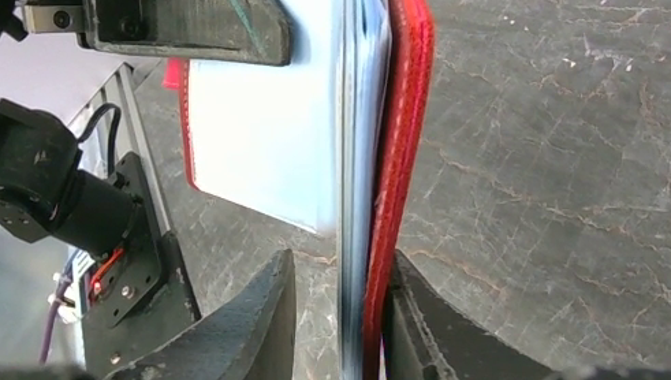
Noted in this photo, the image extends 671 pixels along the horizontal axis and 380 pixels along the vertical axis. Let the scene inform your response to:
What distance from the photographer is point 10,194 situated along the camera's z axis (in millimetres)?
438

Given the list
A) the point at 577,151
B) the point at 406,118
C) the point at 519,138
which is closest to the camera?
the point at 406,118

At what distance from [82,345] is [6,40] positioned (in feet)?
1.342

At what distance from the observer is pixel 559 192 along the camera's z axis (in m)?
0.292

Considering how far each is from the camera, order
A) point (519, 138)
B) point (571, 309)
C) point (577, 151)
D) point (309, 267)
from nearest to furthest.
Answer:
point (571, 309) < point (577, 151) < point (519, 138) < point (309, 267)

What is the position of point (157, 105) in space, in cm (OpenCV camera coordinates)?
(-19.3, -9.1, 64.4)

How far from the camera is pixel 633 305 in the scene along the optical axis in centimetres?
24.6

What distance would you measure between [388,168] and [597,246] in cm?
19.9

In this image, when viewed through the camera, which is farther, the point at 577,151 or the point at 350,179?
the point at 577,151

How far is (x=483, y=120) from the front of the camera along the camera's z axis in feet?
1.134

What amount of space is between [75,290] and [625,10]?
0.500 m

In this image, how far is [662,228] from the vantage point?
25.3cm

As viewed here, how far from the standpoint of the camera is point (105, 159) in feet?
2.133

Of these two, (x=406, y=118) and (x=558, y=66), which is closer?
(x=406, y=118)

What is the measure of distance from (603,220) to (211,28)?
0.642 ft

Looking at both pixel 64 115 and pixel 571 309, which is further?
pixel 64 115

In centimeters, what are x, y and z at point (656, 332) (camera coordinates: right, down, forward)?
(13.0, 5.8, 23.5)

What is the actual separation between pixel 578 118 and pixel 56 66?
654 millimetres

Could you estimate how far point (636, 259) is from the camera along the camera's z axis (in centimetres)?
25.4

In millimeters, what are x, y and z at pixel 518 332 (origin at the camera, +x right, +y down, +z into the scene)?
(85, 66, 272)

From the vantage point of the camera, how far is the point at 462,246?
31.3 centimetres

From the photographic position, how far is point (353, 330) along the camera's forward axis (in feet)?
0.390

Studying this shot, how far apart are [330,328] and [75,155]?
0.294m
